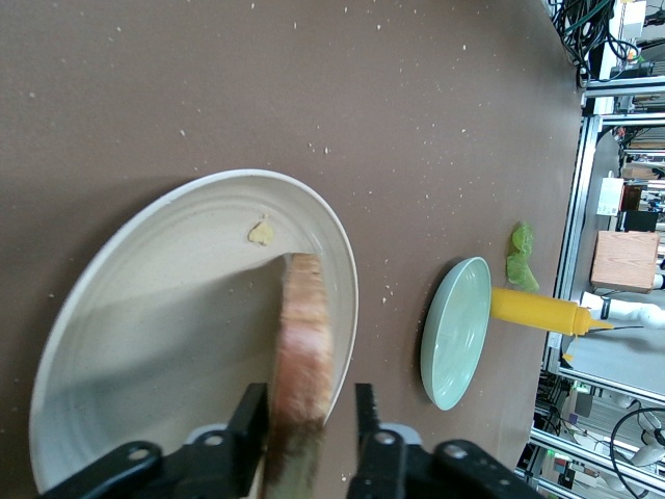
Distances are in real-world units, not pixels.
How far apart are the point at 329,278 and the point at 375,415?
15.3 cm

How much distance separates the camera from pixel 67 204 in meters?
0.16

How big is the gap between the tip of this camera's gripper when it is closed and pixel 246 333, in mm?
86

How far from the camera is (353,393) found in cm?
37.0

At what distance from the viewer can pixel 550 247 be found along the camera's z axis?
115.0 cm

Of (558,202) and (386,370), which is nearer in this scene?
(386,370)

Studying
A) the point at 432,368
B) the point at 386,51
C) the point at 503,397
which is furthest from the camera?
the point at 503,397

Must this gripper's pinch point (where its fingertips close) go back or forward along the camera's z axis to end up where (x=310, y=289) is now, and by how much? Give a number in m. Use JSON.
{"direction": "forward", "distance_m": 0.021}

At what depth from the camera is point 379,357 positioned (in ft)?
1.30

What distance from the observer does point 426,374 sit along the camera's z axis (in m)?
0.46

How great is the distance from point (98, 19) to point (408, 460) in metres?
0.20

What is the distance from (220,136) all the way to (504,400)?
3.193ft

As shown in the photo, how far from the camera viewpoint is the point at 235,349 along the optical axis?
0.23 m

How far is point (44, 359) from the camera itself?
0.15 meters

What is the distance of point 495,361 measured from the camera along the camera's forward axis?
0.81 meters

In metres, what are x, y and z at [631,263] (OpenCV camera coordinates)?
(2.034, 0.066, 2.748)

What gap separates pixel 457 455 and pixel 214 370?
0.503ft

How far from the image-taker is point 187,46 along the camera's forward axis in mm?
189

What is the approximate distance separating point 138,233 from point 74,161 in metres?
0.04

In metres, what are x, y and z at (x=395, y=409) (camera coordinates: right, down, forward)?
(0.066, 0.172, 0.445)

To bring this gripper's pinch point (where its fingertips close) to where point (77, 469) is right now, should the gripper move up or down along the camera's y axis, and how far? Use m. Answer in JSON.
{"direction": "down", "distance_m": 0.025}

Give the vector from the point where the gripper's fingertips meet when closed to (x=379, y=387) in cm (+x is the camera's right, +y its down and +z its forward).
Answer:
(5.5, 7.2, 24.2)

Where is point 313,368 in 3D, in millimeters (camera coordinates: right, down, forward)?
(-8, 43, 151)

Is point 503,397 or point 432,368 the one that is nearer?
point 432,368

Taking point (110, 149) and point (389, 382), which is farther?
point (389, 382)

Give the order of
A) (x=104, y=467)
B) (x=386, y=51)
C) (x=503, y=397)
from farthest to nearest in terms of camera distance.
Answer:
(x=503, y=397) > (x=386, y=51) > (x=104, y=467)

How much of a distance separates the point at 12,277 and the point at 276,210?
0.424 ft
